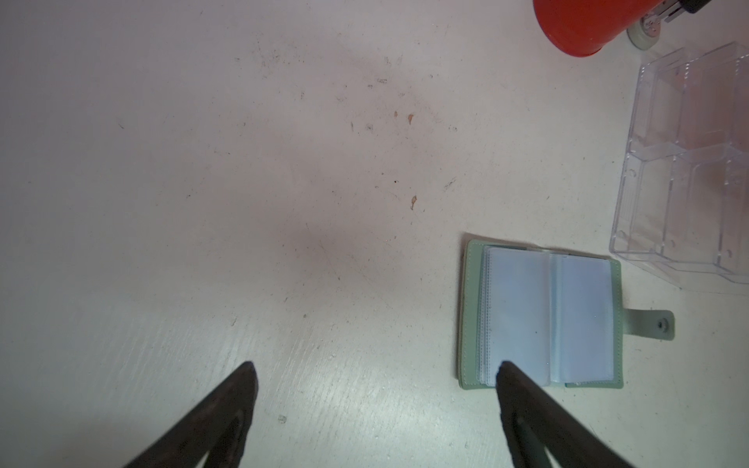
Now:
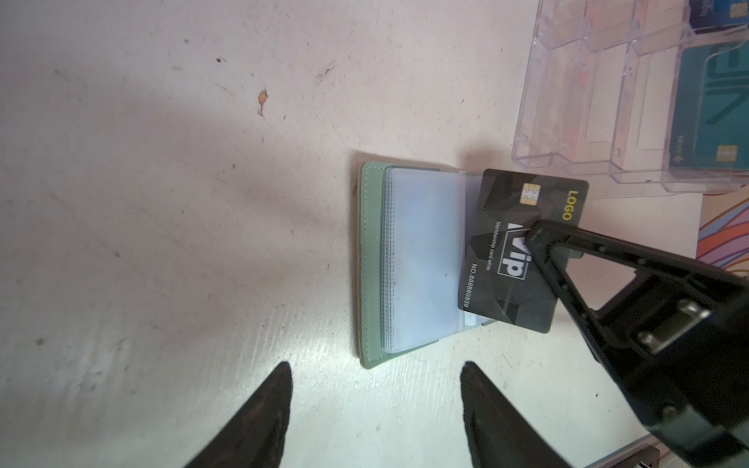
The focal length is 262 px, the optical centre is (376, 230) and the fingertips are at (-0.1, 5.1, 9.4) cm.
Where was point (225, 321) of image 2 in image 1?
[379, 326]
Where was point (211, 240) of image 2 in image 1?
[379, 277]
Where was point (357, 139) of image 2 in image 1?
[465, 224]
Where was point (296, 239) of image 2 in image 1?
[422, 284]
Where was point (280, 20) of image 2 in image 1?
[427, 158]
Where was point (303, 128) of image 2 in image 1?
[433, 217]
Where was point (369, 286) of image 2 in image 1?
[468, 326]
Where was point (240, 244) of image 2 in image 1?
[392, 282]
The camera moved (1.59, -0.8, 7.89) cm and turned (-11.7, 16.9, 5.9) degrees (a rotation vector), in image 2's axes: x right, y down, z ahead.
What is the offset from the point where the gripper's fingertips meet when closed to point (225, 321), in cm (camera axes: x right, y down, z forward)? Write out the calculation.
Match in image 1: (379, 326)
Lens distortion: small
Corrected for the turn = (379, 326) rotated by (11.7, -16.9, -5.9) degrees = (309, 274)
Disparity in x = 309 - 225 = 84 px
Pixels from centre = 309 - 376 = -67 px
Depth = (focal length * move right - pixels from centre * move ahead) / disparity = (262 * 1.59 - (-67) * 7.89) / 84 = (416.58 - (-528.63)) / 84 = 945.21 / 84 = 11.3 cm
Right of the camera: about -6.5 cm
Down from the camera: about 3.7 cm
From the fingertips = (right, down, depth) - fingertips = (-6.5, 3.7, 11.3) - (-0.1, 5.1, 9.4) = (-6.4, -1.4, 1.9) cm
Would the fingertips close on that exact spot? no
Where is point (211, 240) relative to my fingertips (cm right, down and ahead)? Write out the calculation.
Match in image 1: (379, 277)
Lens distortion: small
Corrected for the turn = (379, 277) rotated by (11.7, -16.9, -5.9) degrees = (302, 227)
Disparity in x = 302 - 211 = 91 px
Pixels from centre = 302 - 376 = -74 px
Depth = (focal length * move right - pixels from centre * move ahead) / disparity = (262 * 1.59 - (-74) * 7.89) / 91 = (416.58 - (-583.86)) / 91 = 1000.44 / 91 = 11.0 cm
Right of the camera = (x - centre x) * depth / focal length = (211 - 376) * 11.0 / 262 = -6.9 cm
Down from the camera = (y - centre y) * depth / focal length = (240 - 230) * 11.0 / 262 = 0.4 cm
From the fingertips = (right, down, depth) - fingertips = (-6.9, 0.4, 11.0) - (-0.1, 5.1, 9.4) = (-6.8, -4.7, 1.6) cm
Would the fingertips close on that exact spot? no
